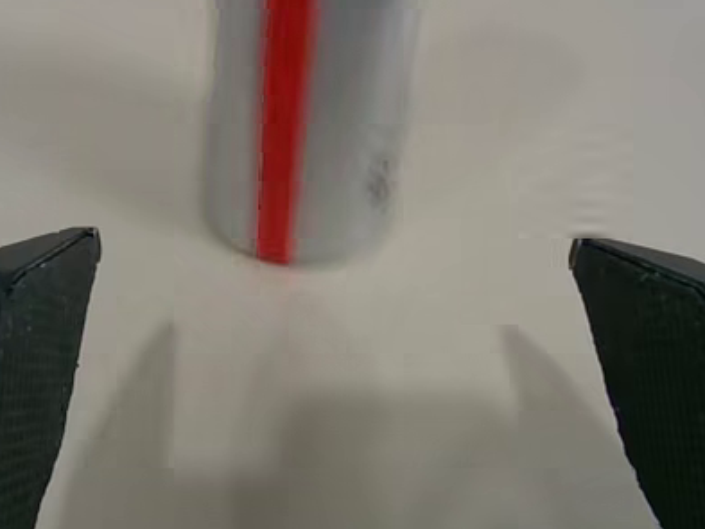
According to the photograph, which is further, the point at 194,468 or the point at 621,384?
the point at 194,468

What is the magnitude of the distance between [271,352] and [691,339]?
102 millimetres

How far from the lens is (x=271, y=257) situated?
0.179 m

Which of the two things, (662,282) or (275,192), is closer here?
(662,282)

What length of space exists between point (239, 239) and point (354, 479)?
6.8 cm

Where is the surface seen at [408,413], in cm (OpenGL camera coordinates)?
(1.2, -3.2, -15.5)

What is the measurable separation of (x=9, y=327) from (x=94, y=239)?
1.28 inches

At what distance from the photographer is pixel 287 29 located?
0.450 feet

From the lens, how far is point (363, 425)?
15.2 cm

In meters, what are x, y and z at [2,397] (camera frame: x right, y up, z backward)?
(-0.035, -0.013, -0.068)

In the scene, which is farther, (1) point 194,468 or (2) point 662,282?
(1) point 194,468

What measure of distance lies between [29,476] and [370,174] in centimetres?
11.1

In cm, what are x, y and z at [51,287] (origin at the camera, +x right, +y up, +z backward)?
(-3.6, -0.3, -8.2)

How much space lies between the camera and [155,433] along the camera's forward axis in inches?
5.77

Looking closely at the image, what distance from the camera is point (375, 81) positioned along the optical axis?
0.151 metres

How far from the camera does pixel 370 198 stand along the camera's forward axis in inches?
6.82

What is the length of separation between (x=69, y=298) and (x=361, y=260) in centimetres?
10.6

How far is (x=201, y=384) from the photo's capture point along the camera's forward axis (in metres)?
0.156

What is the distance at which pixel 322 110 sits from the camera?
0.150 m

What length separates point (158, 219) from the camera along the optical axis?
0.188 meters
